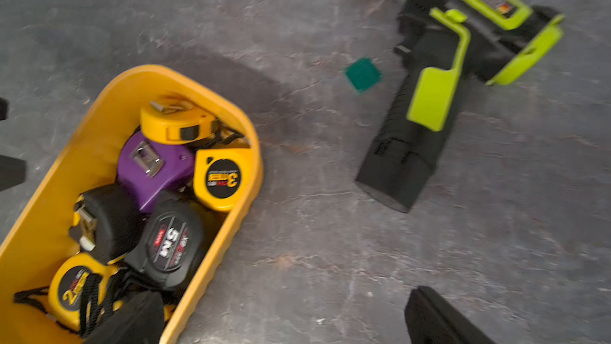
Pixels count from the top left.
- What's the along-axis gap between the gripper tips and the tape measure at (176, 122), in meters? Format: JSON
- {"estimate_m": 0.168}
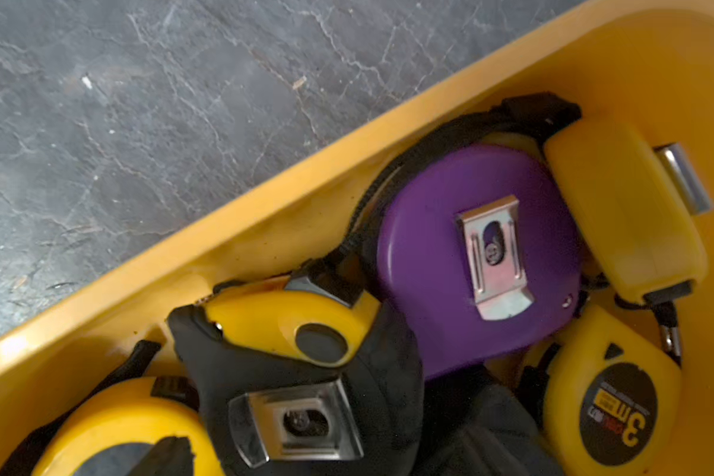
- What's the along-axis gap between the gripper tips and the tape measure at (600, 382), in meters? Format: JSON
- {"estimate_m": 0.042}
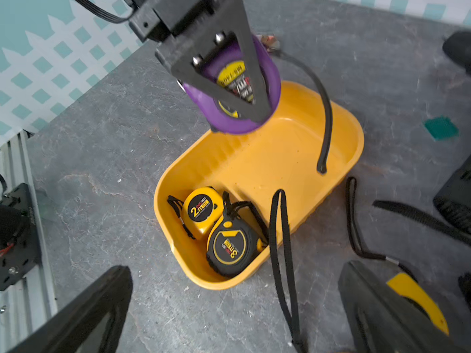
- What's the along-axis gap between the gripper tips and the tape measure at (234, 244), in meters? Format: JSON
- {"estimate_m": 0.125}
